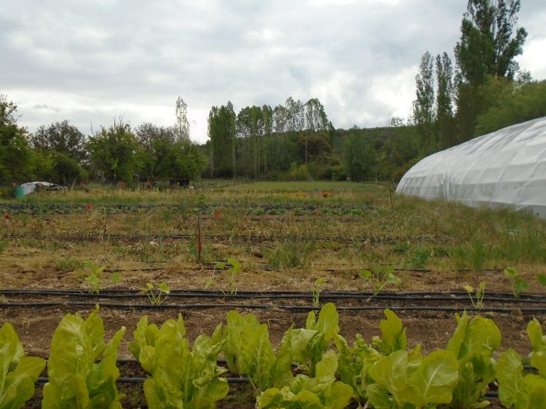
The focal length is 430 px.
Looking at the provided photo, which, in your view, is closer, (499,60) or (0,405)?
(0,405)

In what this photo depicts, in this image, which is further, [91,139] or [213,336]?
[91,139]

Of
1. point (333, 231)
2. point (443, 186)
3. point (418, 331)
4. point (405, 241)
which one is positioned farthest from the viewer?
point (443, 186)

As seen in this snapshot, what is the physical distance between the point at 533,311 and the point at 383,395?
2.36 metres

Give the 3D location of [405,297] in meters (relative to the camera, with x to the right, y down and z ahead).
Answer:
(1.12, 0.79, 3.61)

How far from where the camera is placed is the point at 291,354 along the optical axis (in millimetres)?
1792

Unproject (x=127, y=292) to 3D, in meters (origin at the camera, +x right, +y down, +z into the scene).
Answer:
(-1.30, 0.79, 3.79)

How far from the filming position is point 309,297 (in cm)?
365

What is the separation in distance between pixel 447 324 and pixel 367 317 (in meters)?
0.54

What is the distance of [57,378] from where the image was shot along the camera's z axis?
1.49 metres

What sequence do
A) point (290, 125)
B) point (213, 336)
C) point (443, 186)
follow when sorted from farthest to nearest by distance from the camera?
point (290, 125) > point (443, 186) > point (213, 336)

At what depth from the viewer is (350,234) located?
7.82 metres

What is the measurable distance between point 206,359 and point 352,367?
25.3 inches

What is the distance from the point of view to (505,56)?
32362 mm

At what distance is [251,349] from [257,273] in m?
2.84

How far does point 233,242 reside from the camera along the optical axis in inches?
273

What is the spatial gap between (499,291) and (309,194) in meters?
18.8

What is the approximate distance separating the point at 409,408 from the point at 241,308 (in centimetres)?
199

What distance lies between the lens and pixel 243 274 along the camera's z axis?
15.2 ft

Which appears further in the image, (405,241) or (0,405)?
(405,241)

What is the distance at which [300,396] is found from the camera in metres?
1.41

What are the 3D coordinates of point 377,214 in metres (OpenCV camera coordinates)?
(2.85, 0.27, 11.75)

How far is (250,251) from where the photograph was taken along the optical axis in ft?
19.9
